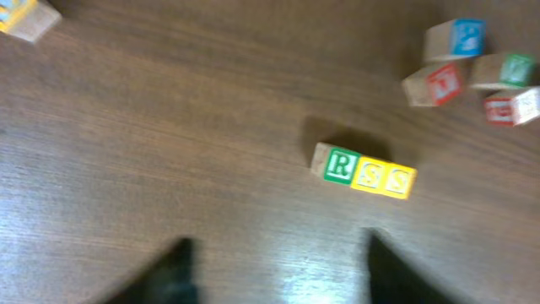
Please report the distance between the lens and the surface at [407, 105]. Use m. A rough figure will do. 0.28 m
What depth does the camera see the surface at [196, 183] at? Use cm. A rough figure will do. 25 cm
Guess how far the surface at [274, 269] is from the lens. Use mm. 279 mm
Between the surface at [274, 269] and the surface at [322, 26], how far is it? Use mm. 240 mm
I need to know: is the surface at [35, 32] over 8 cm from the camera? yes
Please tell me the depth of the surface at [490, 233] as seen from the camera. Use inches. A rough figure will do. 13 in
